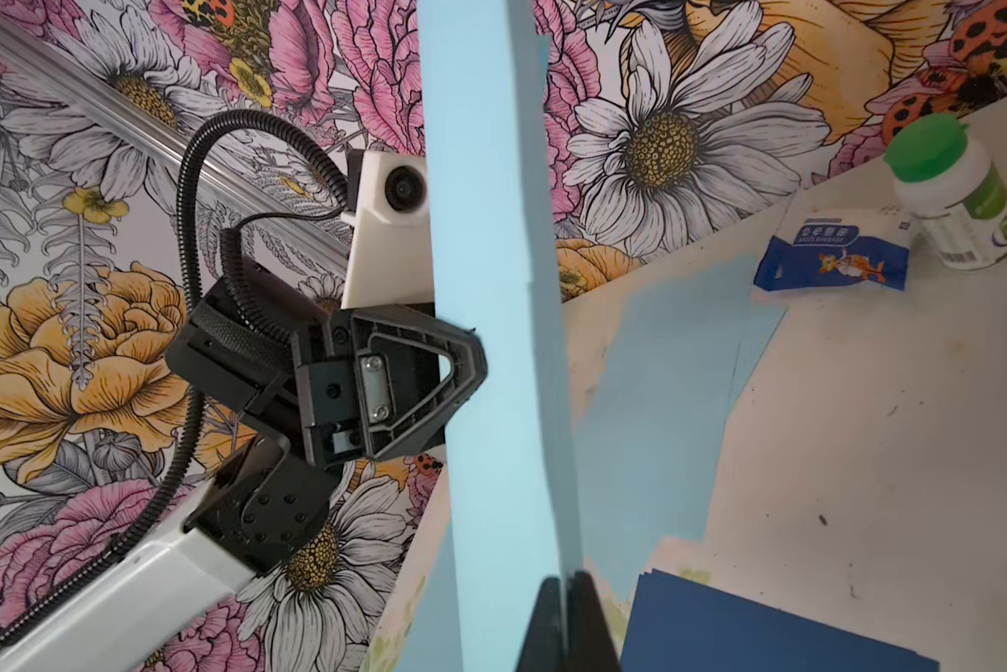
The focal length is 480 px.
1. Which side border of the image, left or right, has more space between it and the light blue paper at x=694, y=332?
left
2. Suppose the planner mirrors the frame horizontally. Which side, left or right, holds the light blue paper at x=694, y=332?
left
